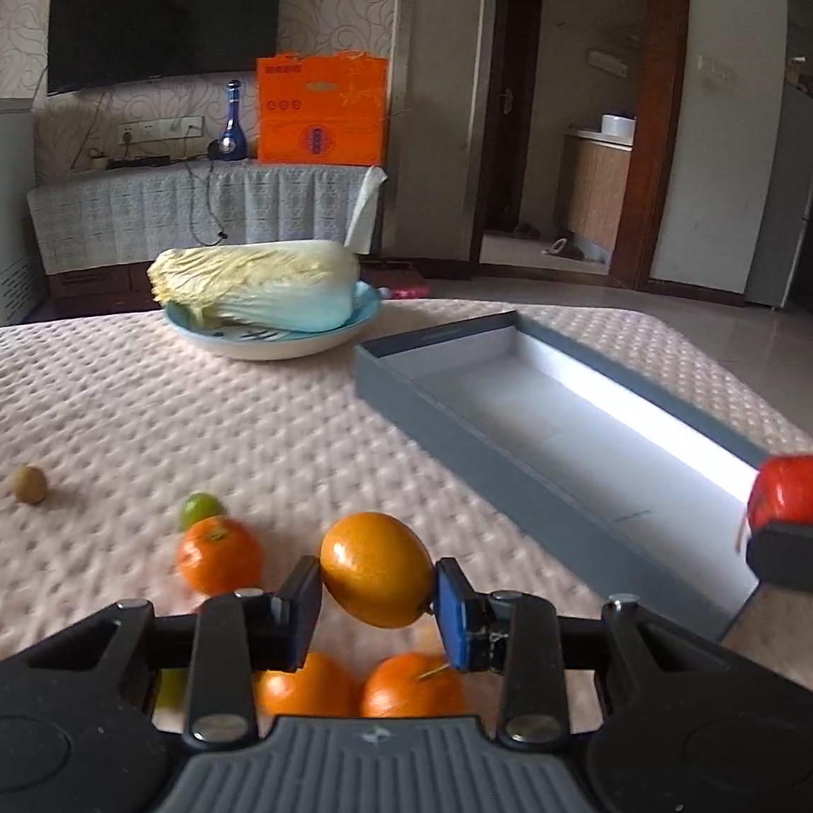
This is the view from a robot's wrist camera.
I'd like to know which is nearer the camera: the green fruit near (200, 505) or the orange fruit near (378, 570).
The orange fruit
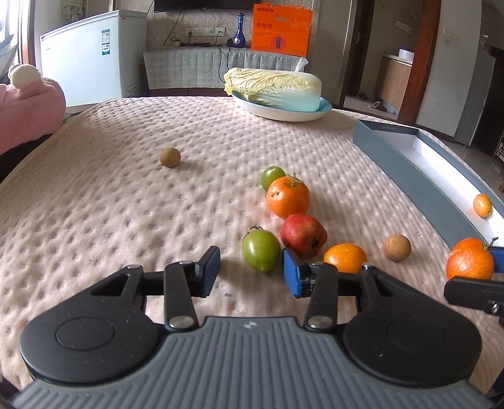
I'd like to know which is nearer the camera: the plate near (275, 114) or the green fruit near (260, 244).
The green fruit
